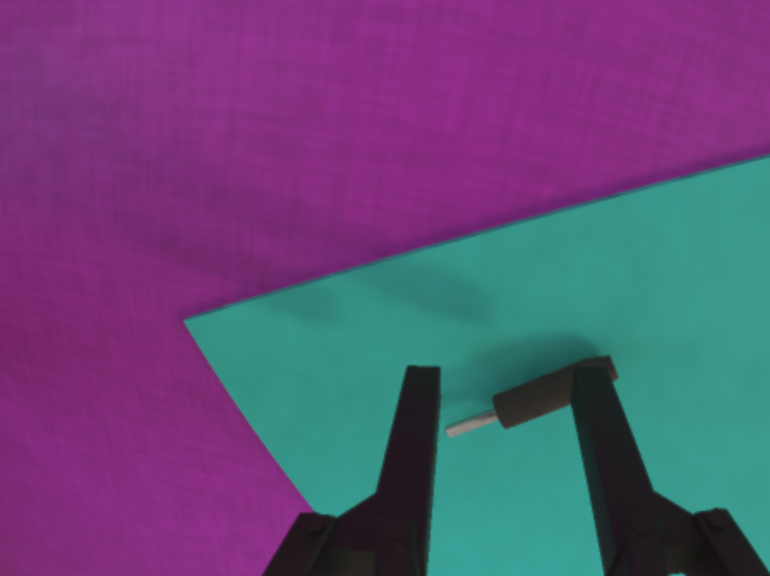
Distance from the claw tips to the spot at pixel column 364, row 60 is estimated at 9cm.
The alignment correction needed for the plug in the gripper's frame is 1cm to the right and 1cm down.
From the hand camera's perspective, the spot at pixel column 36, row 26 is offset from the gripper centerline by 10cm up.
Relative to the gripper's fingertips, the spot at pixel column 520, row 510 is positioned 1cm to the right, 8cm down and 2cm forward.
The arm's lateral step to align the jaws with the spot at pixel column 36, row 26 is 13cm to the left.
